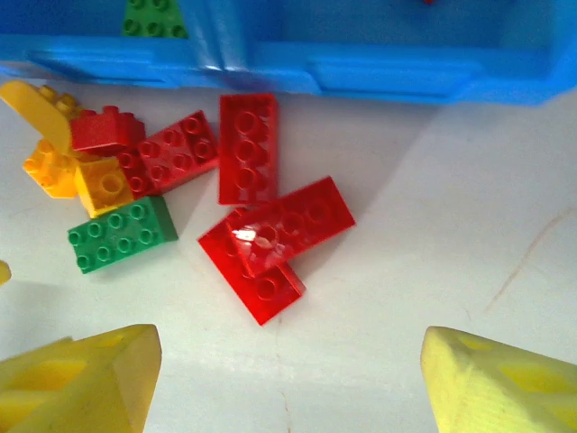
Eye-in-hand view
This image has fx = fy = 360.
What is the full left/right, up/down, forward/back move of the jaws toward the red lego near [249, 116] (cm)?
The end effector reaches the red lego near [249, 116] with its fingertips after moving 2.4 centimeters to the left, 3.2 centimeters up and 13.9 centimeters forward.

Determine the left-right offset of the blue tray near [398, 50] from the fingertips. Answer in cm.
With respect to the gripper tips, the lateral displacement of the blue tray near [398, 50] is 4.6 centimeters to the right.

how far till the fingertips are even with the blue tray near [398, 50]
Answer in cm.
Along the tool axis, the blue tray near [398, 50] sits beyond the tool tip by 10.3 centimeters.

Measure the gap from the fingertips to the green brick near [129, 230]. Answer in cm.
The Euclidean distance from the gripper fingertips to the green brick near [129, 230] is 16.3 centimeters.

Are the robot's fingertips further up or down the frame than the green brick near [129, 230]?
In the frame, the robot's fingertips appear further down.

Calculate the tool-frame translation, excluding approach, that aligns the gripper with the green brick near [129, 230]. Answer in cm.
In the gripper's own frame, pointing the fingers straight at the green brick near [129, 230] calls for a shift of 10.1 centimeters to the left and 3.5 centimeters down.

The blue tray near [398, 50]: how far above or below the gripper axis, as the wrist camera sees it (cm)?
According to the wrist camera, the blue tray near [398, 50] sits relative to the claw's center line at 6.8 centimeters up.

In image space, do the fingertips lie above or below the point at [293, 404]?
The fingertips appear above the point at [293, 404] in the photo.

